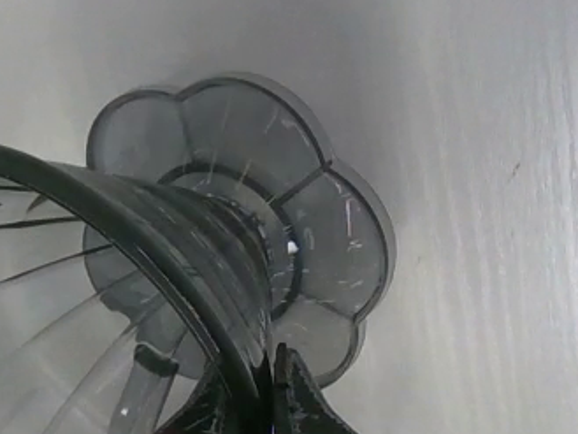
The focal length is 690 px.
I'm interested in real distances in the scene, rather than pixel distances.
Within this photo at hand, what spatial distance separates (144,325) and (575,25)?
0.449 feet

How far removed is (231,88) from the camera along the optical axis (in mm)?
198

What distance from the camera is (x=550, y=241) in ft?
0.637

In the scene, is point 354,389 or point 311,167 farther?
point 354,389

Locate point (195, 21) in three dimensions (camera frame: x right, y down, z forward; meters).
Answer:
(-0.026, -0.055, 0.198)

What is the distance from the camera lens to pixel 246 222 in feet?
0.639

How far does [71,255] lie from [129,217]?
0.249 ft

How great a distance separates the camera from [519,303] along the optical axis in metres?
0.202

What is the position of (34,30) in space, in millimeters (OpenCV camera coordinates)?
(-77, -56, 210)

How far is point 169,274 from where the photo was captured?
11.5 cm

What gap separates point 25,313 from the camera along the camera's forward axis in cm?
17.9

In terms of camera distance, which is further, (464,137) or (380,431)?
(380,431)

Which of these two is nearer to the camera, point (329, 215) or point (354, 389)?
point (329, 215)

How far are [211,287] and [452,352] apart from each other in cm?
11.0

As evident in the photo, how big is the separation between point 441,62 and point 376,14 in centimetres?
2.1

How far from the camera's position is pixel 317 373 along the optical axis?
0.215 metres

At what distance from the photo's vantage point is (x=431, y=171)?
19.6cm

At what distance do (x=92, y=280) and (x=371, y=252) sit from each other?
3.16 inches

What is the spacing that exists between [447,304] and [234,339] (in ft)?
0.344

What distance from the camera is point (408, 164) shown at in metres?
0.197

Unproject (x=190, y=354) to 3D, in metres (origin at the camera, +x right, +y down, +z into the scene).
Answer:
(-0.027, 0.038, 0.186)
